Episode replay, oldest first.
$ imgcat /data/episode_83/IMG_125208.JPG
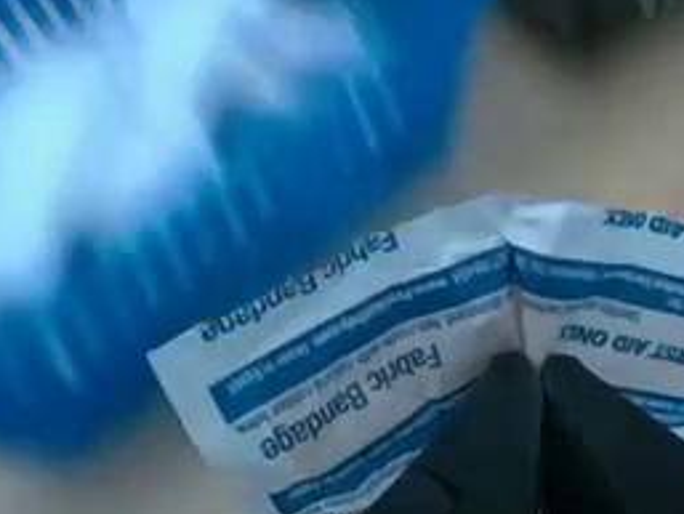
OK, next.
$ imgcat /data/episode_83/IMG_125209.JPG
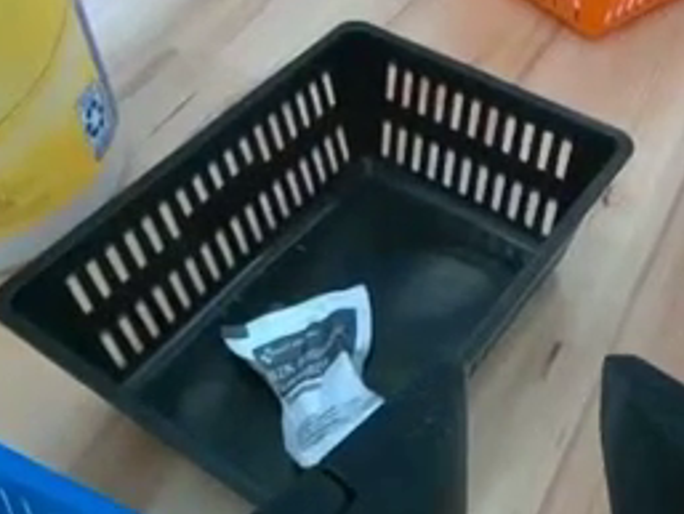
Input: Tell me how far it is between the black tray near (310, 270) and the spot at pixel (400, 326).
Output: 0.040 m
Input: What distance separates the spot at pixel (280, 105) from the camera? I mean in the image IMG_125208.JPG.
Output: 0.203 m
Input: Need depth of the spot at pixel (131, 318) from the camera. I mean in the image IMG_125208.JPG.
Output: 0.197 m
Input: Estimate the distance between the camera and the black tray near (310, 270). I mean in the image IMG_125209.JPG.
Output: 0.307 m
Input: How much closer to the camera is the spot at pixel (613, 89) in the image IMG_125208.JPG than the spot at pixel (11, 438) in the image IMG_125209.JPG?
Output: 0.042 m
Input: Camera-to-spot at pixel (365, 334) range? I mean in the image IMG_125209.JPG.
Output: 0.282 m
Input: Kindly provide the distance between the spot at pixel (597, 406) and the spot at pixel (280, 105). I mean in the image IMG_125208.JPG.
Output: 0.133 m
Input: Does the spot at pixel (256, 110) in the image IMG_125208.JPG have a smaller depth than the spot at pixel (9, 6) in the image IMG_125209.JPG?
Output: yes
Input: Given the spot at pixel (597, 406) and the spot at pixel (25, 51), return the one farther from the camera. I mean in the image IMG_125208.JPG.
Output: the spot at pixel (25, 51)
